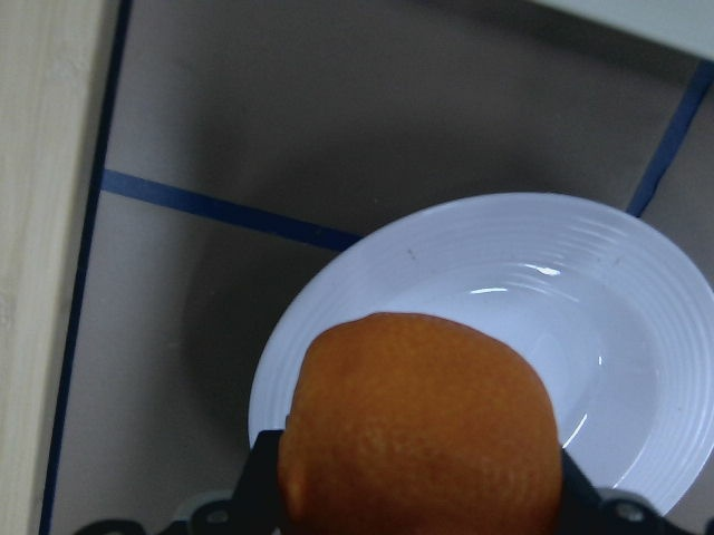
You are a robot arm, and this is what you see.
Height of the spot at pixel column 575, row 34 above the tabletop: 0.0 inches
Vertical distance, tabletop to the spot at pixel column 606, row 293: 1.0 inches
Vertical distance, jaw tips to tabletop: 3.8 inches
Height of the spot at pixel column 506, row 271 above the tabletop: 0.8 inches
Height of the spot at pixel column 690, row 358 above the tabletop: 1.2 inches
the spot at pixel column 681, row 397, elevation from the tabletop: 1.1 inches
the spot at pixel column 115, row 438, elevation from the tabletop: 0.0 inches
